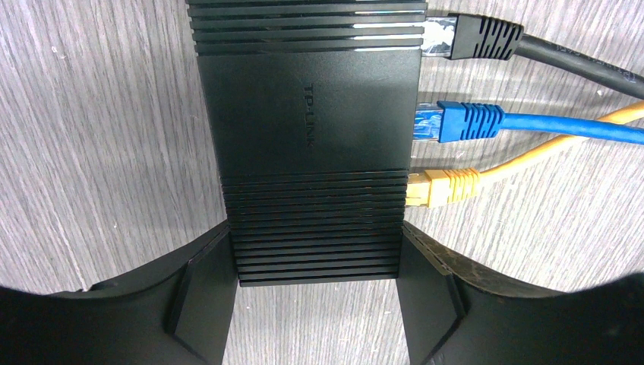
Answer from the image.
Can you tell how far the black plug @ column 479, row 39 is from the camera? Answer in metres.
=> Depth: 0.103 m.
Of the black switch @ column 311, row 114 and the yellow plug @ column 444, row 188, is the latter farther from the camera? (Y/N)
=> Y
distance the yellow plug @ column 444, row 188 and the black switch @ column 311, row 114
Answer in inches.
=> roughly 2.5 in
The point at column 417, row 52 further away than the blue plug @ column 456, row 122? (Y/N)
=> N
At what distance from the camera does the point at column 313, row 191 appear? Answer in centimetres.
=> Looks like 11.2 cm.
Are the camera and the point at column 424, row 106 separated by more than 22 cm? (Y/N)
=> N
